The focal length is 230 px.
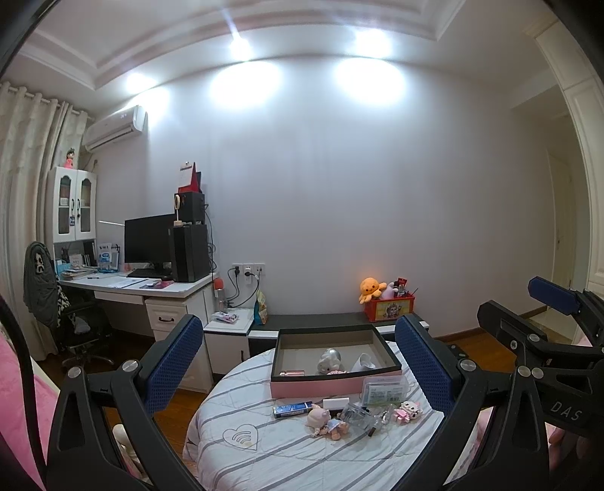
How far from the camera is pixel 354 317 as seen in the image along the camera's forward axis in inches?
60.23

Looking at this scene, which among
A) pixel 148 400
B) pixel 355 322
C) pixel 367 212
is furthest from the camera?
pixel 367 212

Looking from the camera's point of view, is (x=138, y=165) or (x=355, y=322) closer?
(x=355, y=322)

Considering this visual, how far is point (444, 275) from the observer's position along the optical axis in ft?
5.139

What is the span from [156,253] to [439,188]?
7.195ft

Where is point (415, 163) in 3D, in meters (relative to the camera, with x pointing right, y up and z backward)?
(0.904, 0.648, -1.513)

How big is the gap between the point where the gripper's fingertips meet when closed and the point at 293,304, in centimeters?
154.1

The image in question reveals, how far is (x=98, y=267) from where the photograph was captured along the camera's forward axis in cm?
161.3

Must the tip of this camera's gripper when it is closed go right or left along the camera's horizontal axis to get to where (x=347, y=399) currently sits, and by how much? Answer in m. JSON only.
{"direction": "right", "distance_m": 0.091}

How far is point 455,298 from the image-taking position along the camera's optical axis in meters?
1.578

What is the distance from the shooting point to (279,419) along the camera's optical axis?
0.336 meters

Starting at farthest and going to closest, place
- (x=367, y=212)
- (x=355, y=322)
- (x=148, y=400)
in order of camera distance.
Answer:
1. (x=367, y=212)
2. (x=355, y=322)
3. (x=148, y=400)

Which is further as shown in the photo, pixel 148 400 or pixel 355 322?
pixel 355 322

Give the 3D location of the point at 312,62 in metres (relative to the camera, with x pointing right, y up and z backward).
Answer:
(0.135, 1.562, -1.480)

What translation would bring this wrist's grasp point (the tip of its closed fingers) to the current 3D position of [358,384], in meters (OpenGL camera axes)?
(0.123, -0.236, -0.266)

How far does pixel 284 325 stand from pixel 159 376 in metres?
1.450

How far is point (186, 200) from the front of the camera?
132.6 centimetres

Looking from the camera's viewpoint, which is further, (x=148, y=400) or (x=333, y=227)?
(x=333, y=227)

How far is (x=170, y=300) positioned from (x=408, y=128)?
202.6 centimetres

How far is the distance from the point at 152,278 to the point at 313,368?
1.361 m

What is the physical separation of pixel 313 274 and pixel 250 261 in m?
0.453

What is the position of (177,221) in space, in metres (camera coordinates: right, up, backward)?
(-0.732, 0.169, -1.298)

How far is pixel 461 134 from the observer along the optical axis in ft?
4.817

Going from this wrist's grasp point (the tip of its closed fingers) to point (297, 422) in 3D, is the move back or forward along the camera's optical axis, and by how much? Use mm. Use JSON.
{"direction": "forward", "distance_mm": 195}

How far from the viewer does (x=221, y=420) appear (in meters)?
0.319

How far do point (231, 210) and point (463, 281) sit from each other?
1.920 metres

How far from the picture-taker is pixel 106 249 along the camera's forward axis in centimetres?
164.3
